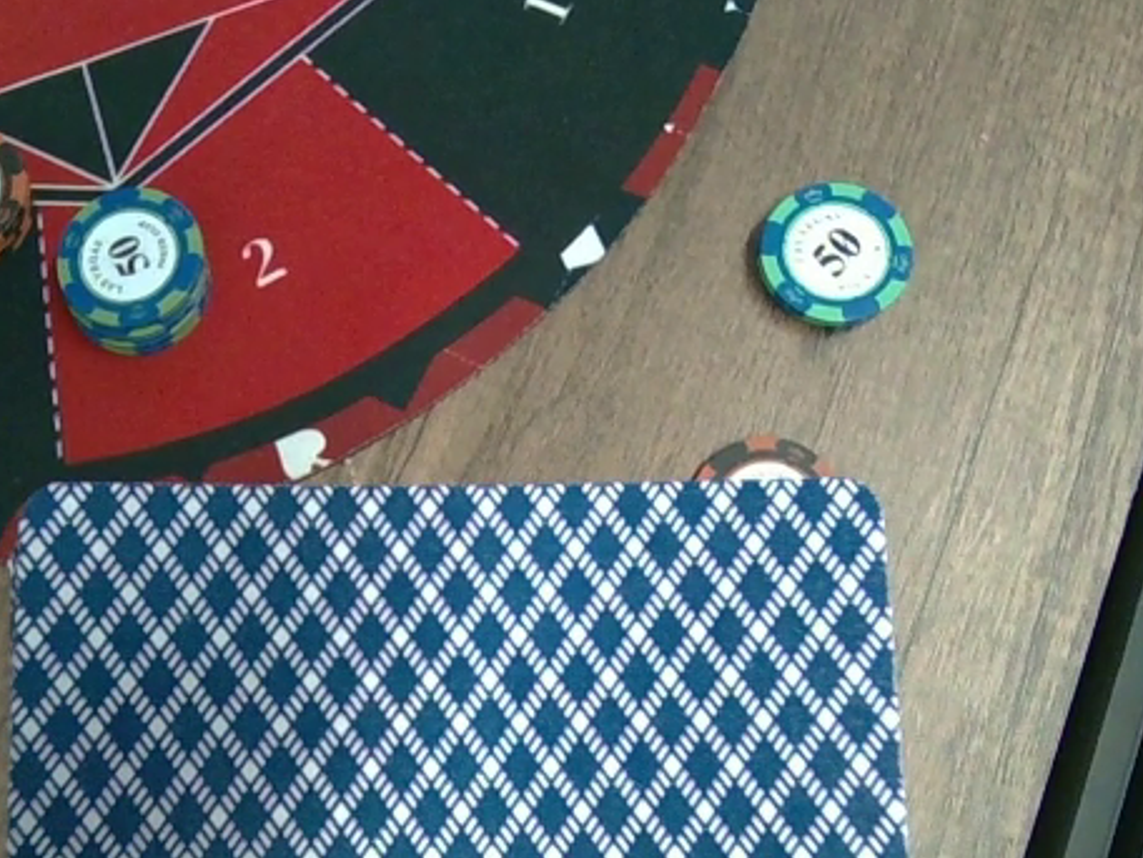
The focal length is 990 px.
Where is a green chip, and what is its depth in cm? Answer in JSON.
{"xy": [833, 252], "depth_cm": 25.9}
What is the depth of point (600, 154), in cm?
27.3
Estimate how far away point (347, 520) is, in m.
0.070
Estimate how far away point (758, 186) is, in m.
0.270
